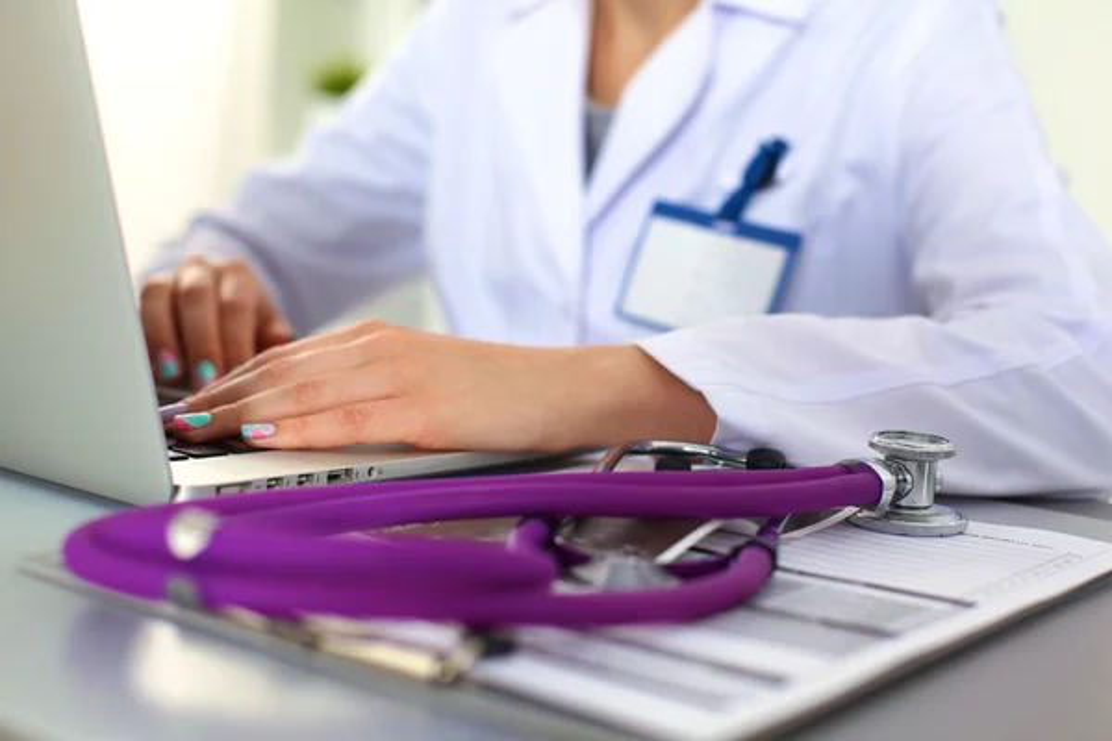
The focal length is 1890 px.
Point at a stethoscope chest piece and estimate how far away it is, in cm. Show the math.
Position in the image: (912, 488)
Edge pixels: (907, 432), (918, 536)
Size in the image = √((918 − 907)² + (536 − 432)²) = 105 px
Actual size ≈ 3.8 cm
Depth = focal length × actual size / size in the image = 1890 × 3.8 / 105 = 68.4 cm
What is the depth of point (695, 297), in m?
1.127
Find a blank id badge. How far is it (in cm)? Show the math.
Position in the image: (710, 260)
Edge pixels: (621, 317), (786, 150)
Size in the image = √((786 − 621)² + (317 − 150)²) = 235 px
Actual size ≈ 14.2 cm
Depth = focal length × actual size / size in the image = 1890 × 14.2 / 235 = 114.2 cm
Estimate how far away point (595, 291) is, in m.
1.204
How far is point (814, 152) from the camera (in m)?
1.154
